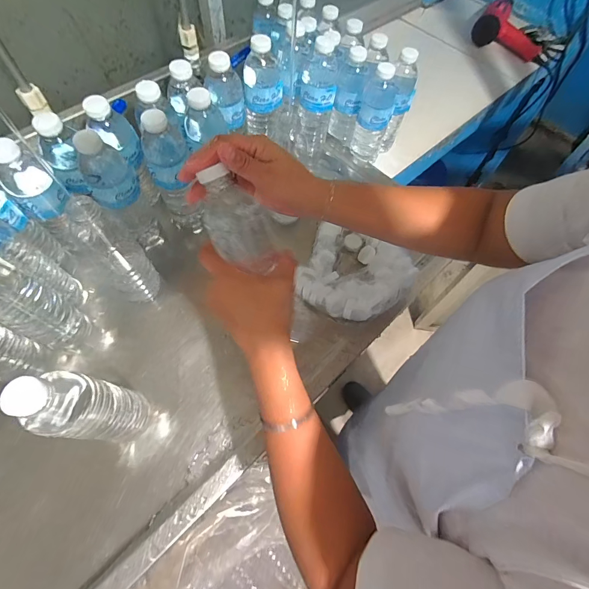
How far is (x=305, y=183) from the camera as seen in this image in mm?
321

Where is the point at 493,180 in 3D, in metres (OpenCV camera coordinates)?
(1.103, -0.638, 1.843)

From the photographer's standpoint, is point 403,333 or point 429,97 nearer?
point 429,97

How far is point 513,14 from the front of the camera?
3.255 ft

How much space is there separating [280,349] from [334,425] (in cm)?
104.4

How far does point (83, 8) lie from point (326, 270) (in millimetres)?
594

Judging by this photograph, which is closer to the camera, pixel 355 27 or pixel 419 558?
pixel 419 558

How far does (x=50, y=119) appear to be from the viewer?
415mm

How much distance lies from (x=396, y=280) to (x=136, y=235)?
439 millimetres

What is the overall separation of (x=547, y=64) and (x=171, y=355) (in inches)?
48.35

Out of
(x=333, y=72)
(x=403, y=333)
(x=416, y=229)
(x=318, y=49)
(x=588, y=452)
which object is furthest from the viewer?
(x=403, y=333)

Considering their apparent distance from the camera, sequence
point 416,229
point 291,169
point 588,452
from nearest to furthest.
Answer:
point 588,452
point 291,169
point 416,229

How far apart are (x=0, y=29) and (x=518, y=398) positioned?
2.654ft

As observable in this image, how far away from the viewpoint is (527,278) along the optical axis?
29.2 centimetres

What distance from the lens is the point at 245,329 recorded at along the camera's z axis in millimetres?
322

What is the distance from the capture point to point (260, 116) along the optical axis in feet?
1.902

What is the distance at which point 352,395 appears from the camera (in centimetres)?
132.0

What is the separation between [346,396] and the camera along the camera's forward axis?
131.6 centimetres

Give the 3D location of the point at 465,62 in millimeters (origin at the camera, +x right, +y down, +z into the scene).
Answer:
(520, -705, 986)

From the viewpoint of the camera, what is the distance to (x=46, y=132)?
1.342 ft

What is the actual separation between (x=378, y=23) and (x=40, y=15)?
2.787 feet

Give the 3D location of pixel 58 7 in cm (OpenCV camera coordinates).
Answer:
(-38.0, -46.3, 52.1)

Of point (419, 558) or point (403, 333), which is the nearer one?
point (419, 558)
